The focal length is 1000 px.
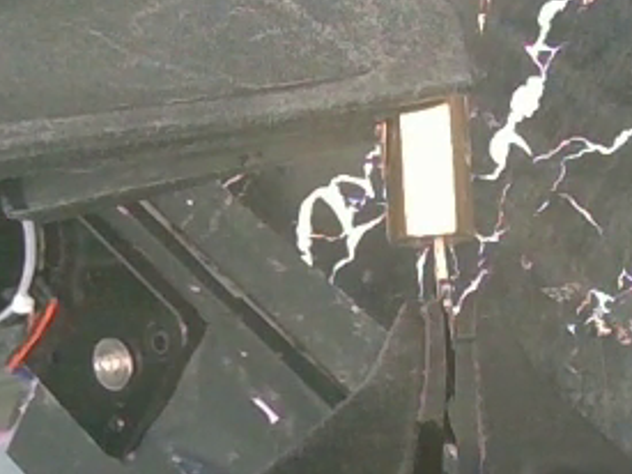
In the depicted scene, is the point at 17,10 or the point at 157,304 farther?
the point at 157,304

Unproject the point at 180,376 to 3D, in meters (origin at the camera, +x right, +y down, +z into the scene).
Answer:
(-0.049, 0.052, 0.388)

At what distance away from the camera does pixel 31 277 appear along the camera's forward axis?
16.03 inches

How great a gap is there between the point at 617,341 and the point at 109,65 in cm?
20.2

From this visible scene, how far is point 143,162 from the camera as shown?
169 millimetres

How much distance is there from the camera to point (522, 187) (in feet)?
0.971

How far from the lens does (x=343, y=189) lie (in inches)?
13.17

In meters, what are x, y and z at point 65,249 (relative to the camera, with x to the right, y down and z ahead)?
(-0.096, 0.004, 0.411)

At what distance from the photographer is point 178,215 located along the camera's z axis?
383mm

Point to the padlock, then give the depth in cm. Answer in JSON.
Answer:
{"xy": [430, 171], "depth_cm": 12.9}

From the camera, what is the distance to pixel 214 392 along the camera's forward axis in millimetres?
379

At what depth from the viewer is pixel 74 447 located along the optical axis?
42.0cm

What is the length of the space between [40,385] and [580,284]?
0.240 metres

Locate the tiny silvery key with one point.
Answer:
(440, 281)

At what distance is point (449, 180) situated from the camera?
0.129m

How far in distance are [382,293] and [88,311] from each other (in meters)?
0.135

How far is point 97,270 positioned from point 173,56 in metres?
0.289

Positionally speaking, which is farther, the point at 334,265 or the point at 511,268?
the point at 334,265
